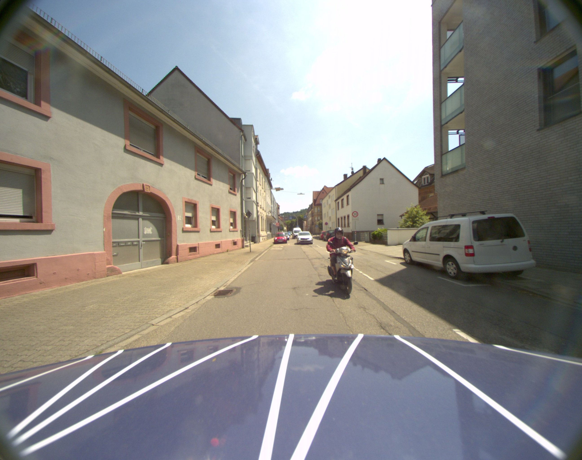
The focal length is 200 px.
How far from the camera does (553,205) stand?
20.6ft

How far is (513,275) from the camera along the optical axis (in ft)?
16.8

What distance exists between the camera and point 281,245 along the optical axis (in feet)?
76.3

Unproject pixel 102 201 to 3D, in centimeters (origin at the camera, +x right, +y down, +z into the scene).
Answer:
(-623, -103, 672)

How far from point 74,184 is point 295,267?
7.83 meters

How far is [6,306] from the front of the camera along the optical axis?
455 cm

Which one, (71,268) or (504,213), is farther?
(504,213)

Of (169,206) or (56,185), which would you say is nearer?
(56,185)

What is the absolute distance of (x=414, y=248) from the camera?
8050mm

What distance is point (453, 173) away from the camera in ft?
33.5

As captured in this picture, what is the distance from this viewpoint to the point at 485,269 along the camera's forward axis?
17.5ft

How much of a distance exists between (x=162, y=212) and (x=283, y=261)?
6317 millimetres

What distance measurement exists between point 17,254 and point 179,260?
5.35 metres

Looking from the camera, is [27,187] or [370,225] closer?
[27,187]

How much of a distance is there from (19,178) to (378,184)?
30.3 m

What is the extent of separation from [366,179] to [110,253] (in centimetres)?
2800

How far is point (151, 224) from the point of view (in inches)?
351

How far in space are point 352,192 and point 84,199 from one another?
1052 inches

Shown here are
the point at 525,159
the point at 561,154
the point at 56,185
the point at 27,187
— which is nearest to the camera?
the point at 27,187

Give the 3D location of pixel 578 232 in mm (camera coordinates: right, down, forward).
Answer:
(8048, 4, 5735)

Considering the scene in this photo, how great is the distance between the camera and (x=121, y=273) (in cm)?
760

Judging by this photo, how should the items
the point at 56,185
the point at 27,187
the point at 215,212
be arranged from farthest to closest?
the point at 215,212 → the point at 56,185 → the point at 27,187

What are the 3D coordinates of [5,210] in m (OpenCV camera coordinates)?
(-6.72, -0.51, 4.80)
